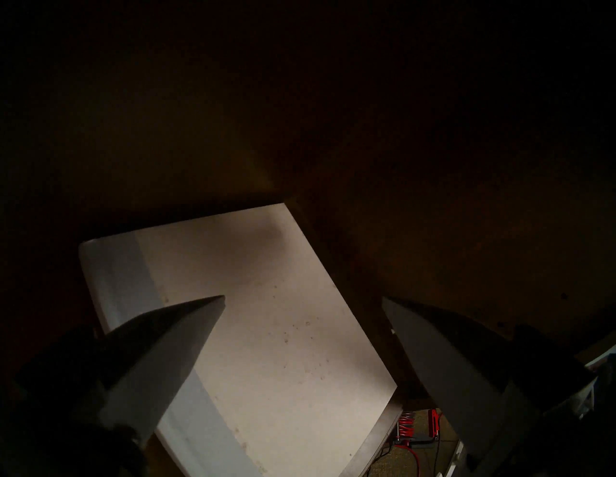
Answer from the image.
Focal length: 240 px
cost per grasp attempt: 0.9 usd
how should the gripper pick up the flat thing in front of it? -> gently, by its edges
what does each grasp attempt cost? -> 0.9 usd
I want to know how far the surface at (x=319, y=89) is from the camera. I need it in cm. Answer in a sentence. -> The surface at (x=319, y=89) appears at a camera distance of 15.7 cm.
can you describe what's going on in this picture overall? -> it's a dim view from between two dark gripper fingers, looking at a pale, flat, book-like object with a greyish band along one side. most of the surroundings are very dark brown or black. a bit of red and some wires show up near the bottom right.
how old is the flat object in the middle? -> can't tell from the photo
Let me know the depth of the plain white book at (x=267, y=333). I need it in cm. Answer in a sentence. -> The picture puts the plain white book at (x=267, y=333) at a depth of 18.0 cm.
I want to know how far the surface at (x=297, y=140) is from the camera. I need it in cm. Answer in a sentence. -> The estimated depth of the surface at (x=297, y=140) from the camera is 19.9 cm.
